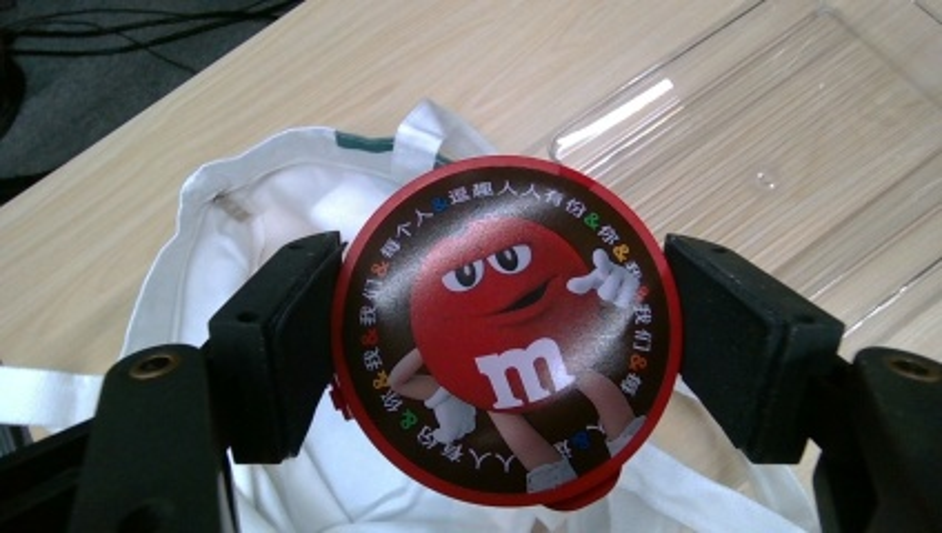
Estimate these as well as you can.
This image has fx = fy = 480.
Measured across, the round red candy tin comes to 0.059 m.
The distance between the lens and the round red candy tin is 0.080 m.
